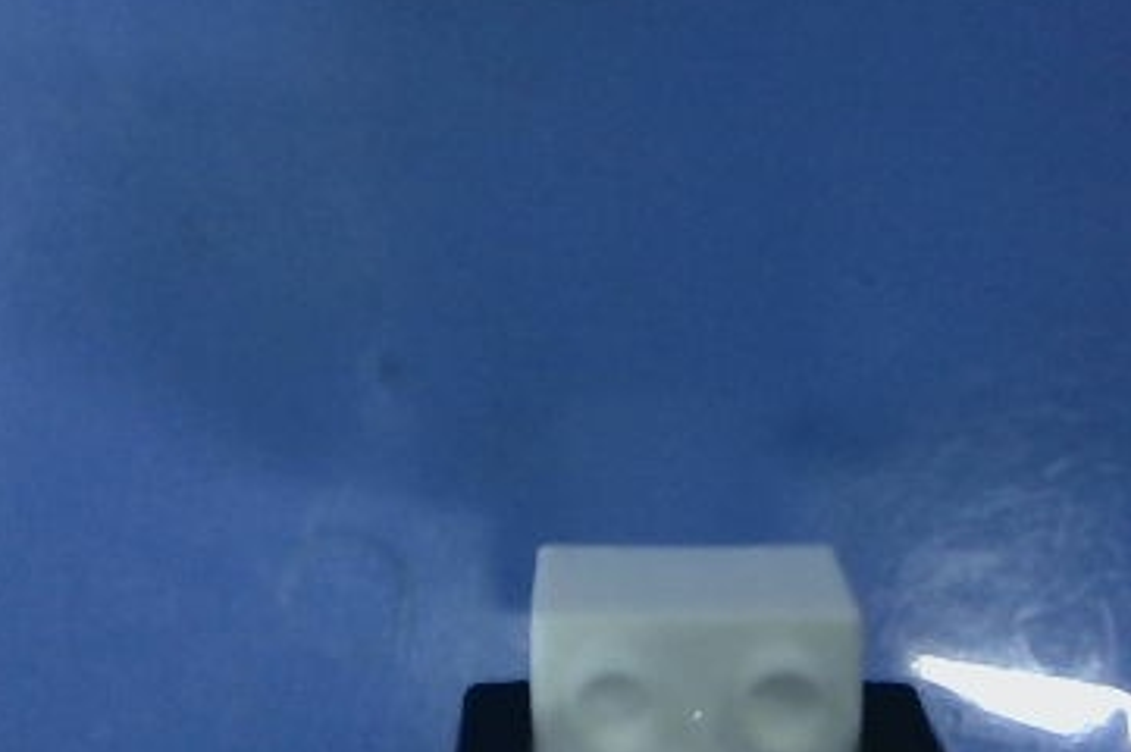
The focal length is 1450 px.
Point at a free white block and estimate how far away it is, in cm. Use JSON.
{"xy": [697, 668], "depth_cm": 13.9}
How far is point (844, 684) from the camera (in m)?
0.139
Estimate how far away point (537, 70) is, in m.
0.183
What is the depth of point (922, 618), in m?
0.190
